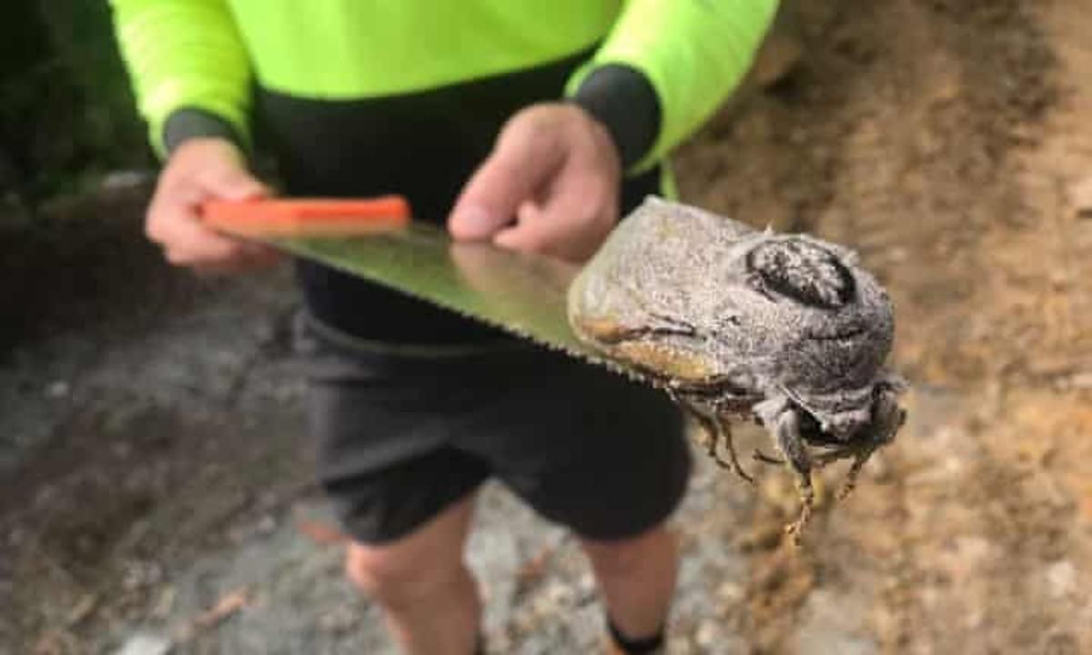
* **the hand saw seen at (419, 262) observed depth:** 1.54 meters
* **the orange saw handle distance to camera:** 1.63 meters
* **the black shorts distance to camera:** 1.94 meters
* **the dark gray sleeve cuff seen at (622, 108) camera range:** 1.65 meters
